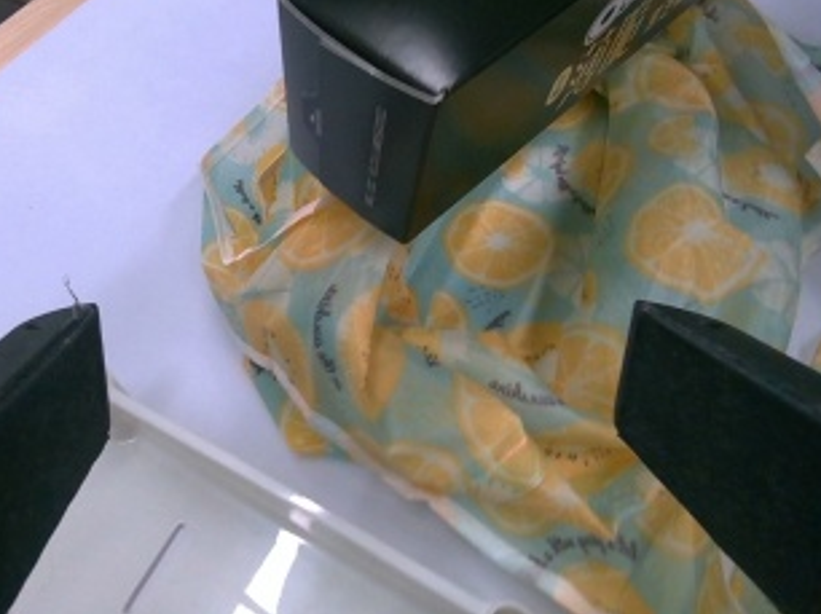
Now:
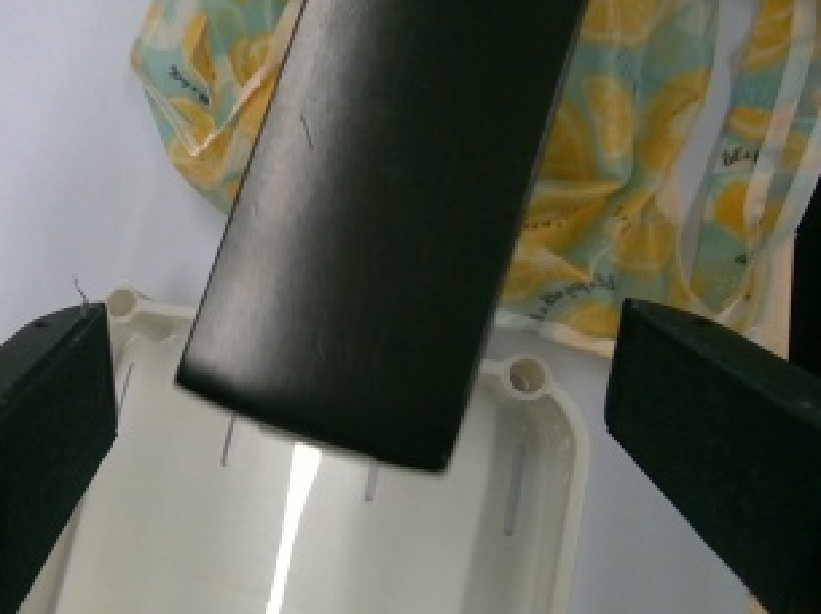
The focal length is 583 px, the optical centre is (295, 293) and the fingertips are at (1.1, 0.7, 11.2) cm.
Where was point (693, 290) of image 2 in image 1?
[734, 593]
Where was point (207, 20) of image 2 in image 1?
[286, 151]
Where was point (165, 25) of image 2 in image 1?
[246, 142]
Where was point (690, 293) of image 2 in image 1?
[731, 595]
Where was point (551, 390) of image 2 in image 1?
out of view
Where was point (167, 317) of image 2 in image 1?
[136, 419]
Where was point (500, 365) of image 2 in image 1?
[482, 606]
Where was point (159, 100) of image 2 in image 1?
[214, 204]
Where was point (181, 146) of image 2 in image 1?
[217, 251]
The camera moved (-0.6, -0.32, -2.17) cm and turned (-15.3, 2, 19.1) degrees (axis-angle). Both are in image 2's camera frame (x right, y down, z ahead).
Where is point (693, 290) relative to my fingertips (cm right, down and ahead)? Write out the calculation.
In image 1: (734, 593)
Lens distortion: small
Corrected for the turn = (734, 593) rotated by (15.3, -2, -19.1) degrees = (720, 276)
Shift in x = 720 - 693 = 27 px
Pixels from centre = 720 - 295 = 425 px
Depth = (focal length * move right - pixels from centre * move ahead) / shift = (583 * (-0.6) - 425 * (-2.17)) / 27 = (-349.8 - (-922.25)) / 27 = 572.45 / 27 = 21.2 cm
Right of the camera ~ 14.7 cm
Down from the camera ~ -0.1 cm
From the fingertips = (right, down, depth) - fingertips = (14.7, -0.1, 21.2) - (1.1, 0.7, 11.2) = (13.6, -0.8, 10.0) cm
Is that point where the fingertips would close? no
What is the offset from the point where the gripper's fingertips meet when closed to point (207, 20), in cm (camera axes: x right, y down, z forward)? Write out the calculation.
In image 1: (286, 151)
Lens distortion: small
Corrected for the turn = (286, 151) rotated by (15.3, -2, -19.1) degrees = (185, -11)
Shift in y = -11 - 20 = -31 px
Pixels from centre = -11 - 293 = -304 px
Depth = (focal length * move down - pixels from centre * move ahead) / shift = (583 * (-0.32) - (-304) * (-2.17)) / (-31) = (-186.56 - 659.68) / (-31) = -846.24 / (-31) = 27.3 cm
Right of the camera = (x - centre x) * depth / focal length = (207 - 295) * 27.3 / 583 = -4.1 cm
Down from the camera = (y - centre y) * depth / focal length = (20 - 293) * 27.3 / 583 = -12.8 cm
From the fingertips = (right, down, depth) - fingertips = (-4.1, -12.8, 27.3) - (1.1, 0.7, 11.2) = (-5.2, -13.5, 16.1) cm
Is that point where the fingertips would close? no
